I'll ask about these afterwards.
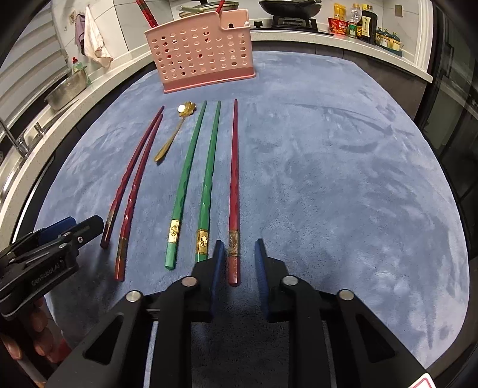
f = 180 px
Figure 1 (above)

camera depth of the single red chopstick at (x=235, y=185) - 16.0 centimetres
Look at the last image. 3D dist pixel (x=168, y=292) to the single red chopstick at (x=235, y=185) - 10.9 centimetres
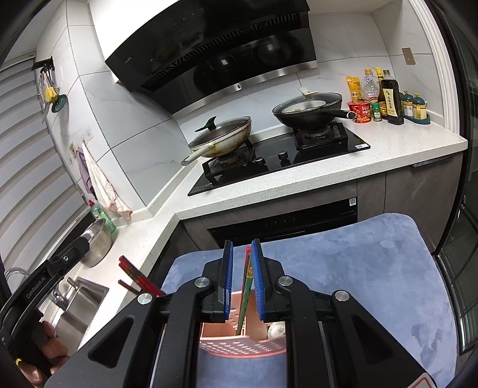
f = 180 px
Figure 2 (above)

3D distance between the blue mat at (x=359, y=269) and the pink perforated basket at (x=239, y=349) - 26.6 centimetres
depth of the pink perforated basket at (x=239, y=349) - 21.0 centimetres
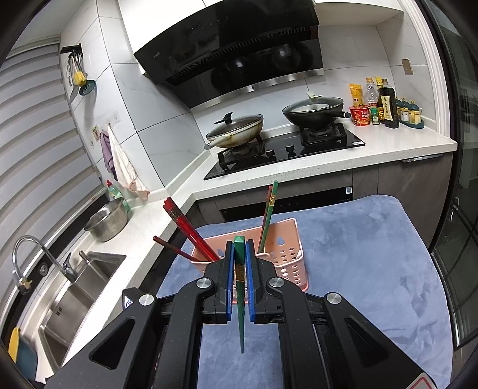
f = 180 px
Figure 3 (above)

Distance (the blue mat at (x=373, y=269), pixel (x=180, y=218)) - 39.6 centimetres
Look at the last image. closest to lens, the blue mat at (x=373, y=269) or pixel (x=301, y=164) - The blue mat at (x=373, y=269)
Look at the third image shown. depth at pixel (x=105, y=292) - 40.8 centimetres
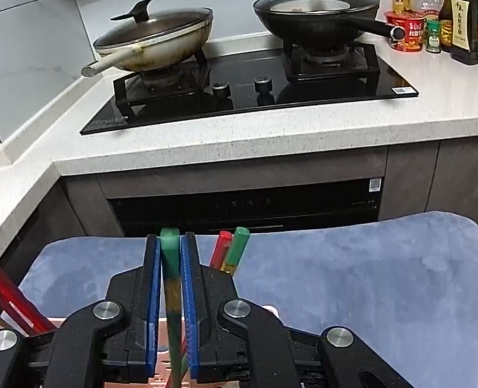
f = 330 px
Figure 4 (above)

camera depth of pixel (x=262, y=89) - 66.9 centimetres
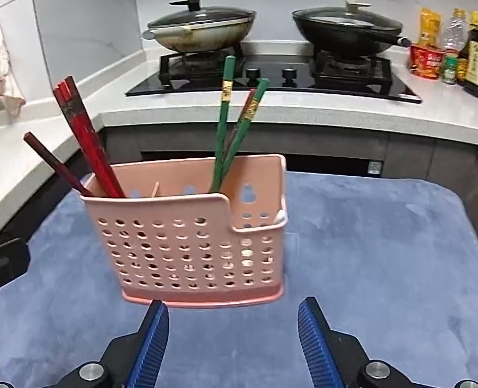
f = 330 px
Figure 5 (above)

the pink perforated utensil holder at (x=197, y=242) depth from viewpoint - 29.0 centimetres
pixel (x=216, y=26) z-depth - 78.9 centimetres
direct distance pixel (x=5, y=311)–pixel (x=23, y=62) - 67.0 centimetres
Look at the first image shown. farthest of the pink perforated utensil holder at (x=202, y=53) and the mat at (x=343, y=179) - The pink perforated utensil holder
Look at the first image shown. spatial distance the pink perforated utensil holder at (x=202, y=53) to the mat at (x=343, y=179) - 30.0 centimetres
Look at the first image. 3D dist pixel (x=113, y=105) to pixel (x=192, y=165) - 39.9 centimetres
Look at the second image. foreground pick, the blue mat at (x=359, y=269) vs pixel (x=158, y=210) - The blue mat at (x=359, y=269)
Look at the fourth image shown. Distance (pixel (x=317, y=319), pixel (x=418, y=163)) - 41.7 centimetres
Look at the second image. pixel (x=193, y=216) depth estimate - 69.9 centimetres
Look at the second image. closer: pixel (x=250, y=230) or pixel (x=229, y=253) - Pixel (x=229, y=253)
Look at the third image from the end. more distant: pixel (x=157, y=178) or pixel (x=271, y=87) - Pixel (x=271, y=87)
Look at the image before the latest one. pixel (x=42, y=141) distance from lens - 70.7 centimetres
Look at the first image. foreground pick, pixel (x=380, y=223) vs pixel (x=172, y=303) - Pixel (x=172, y=303)
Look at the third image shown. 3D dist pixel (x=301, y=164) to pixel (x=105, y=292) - 81.8 centimetres
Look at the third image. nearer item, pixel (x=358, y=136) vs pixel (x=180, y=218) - Pixel (x=180, y=218)
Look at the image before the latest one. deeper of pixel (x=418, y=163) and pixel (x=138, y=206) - Pixel (x=138, y=206)
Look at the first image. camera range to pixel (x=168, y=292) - 6.7 centimetres
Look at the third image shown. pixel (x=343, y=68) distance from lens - 79.4 centimetres
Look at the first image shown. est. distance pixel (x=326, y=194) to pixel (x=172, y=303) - 13.8 centimetres
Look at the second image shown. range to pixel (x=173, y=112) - 97.8 centimetres
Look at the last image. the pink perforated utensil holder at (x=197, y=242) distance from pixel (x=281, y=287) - 12.2 centimetres
